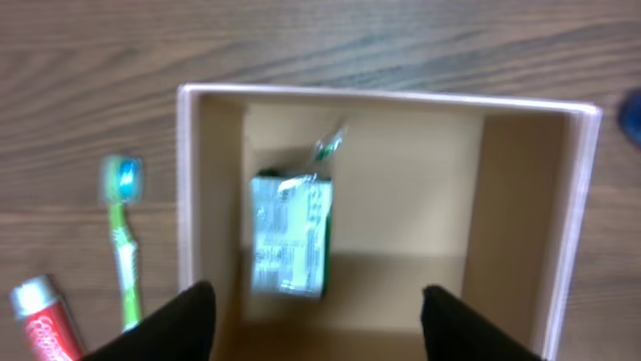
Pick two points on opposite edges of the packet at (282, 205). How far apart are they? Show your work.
True span ≈ 5.6 cm
Edge pixels: (252, 202), (331, 211)
Span in the image = √((331 - 252)² + (211 - 202)²) = 80 px
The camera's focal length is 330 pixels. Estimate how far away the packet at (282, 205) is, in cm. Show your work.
Distance from the camera = focal length × true span / span in the image = 330 × 5.6 / 80 = 23.1 cm
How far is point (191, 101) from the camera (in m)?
0.15
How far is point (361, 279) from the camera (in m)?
0.27
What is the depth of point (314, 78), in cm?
24.3
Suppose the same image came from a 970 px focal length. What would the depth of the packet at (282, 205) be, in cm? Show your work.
Distance from the camera = focal length × true span / span in the image = 970 × 5.6 / 80 = 67.9 cm
